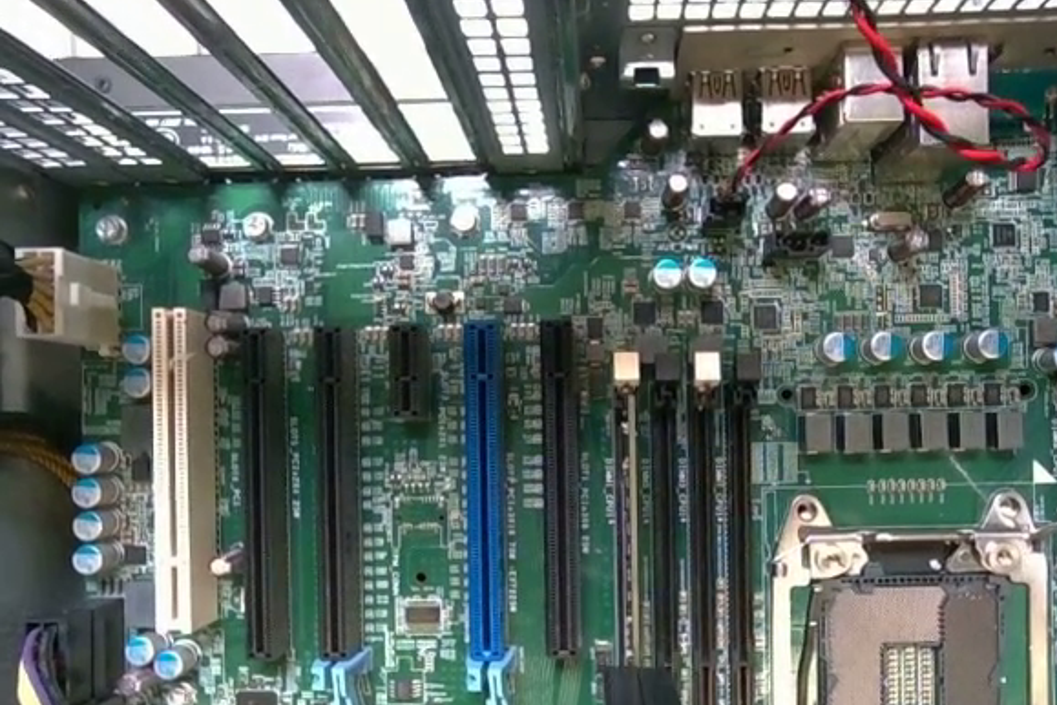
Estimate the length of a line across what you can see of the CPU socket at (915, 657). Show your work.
Real size ≈ 7.7 cm
Edges: (772, 659), (1048, 656)
Size in the image = sqrt((1048 - 772)^2 + (659 - 656)^2) = 276 px
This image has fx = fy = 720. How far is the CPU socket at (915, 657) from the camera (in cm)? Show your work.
Depth = focal length * real size / size in the image = 720 * 7.7 / 276 = 20.1 cm
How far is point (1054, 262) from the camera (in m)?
0.20
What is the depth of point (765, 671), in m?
0.20
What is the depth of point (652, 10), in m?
0.16
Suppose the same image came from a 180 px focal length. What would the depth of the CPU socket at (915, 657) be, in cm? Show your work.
Depth = focal length * real size / size in the image = 180 * 7.7 / 276 = 5.0 cm
